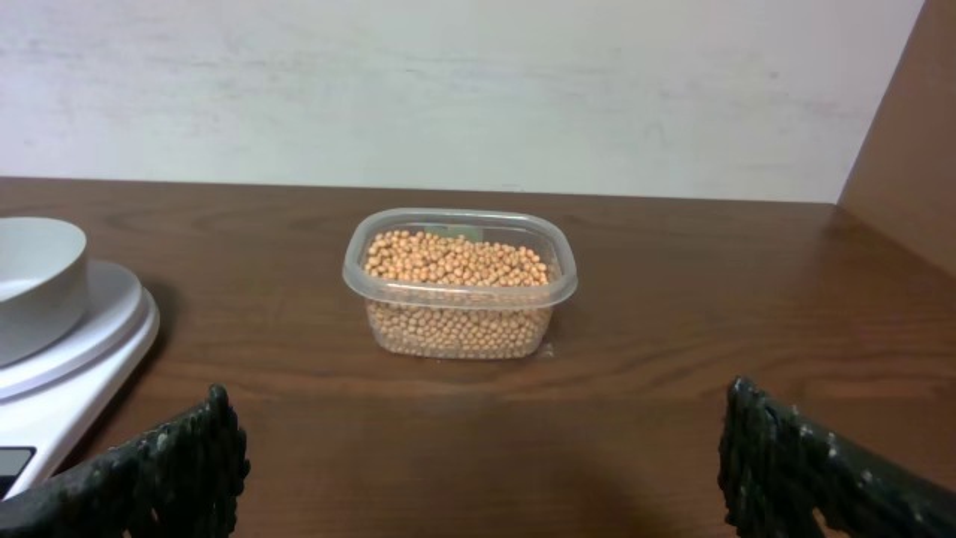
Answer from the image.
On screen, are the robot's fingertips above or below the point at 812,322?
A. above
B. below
B.
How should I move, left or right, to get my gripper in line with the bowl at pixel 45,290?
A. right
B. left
B.
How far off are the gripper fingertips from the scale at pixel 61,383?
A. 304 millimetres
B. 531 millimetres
A.
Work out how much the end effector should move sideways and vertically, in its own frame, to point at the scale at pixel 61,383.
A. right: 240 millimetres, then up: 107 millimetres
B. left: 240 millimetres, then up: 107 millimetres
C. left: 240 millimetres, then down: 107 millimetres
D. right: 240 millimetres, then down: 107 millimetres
C.
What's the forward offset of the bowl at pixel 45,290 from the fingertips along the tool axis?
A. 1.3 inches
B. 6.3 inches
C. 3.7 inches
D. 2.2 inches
B.
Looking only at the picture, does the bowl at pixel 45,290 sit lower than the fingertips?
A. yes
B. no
B.
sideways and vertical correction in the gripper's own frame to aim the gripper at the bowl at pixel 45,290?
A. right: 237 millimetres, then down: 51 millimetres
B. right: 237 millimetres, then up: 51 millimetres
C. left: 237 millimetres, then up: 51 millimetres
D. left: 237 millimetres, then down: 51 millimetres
D.
